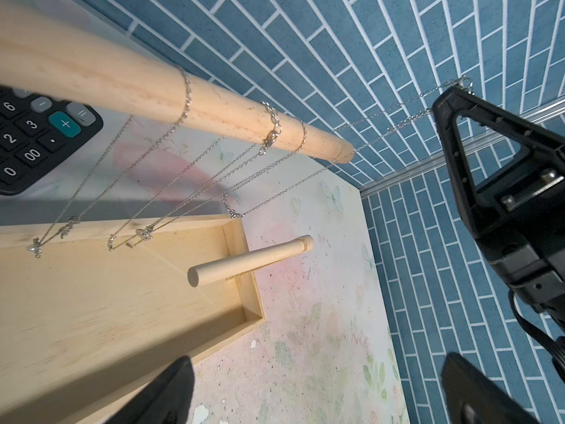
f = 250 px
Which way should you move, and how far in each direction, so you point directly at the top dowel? 6.6 cm left and 9.3 cm up
